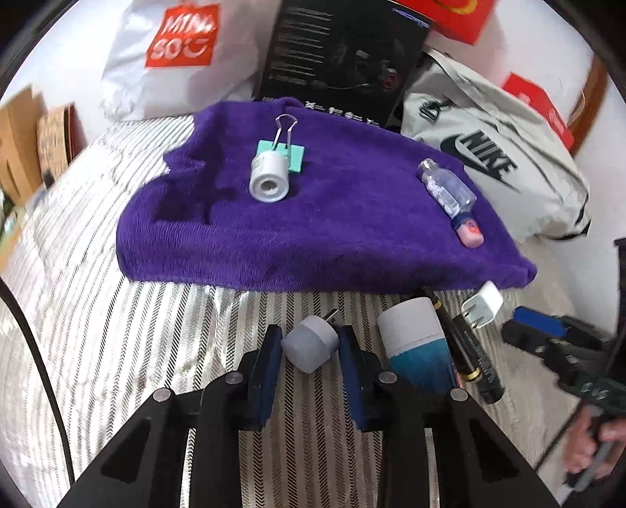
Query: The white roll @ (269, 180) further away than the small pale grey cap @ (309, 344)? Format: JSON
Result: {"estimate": true}
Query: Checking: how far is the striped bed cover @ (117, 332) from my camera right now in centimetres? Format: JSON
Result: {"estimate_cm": 10.1}
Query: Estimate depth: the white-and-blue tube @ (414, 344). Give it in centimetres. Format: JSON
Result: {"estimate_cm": 10.8}
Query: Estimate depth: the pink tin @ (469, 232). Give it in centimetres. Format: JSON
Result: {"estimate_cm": 20.7}
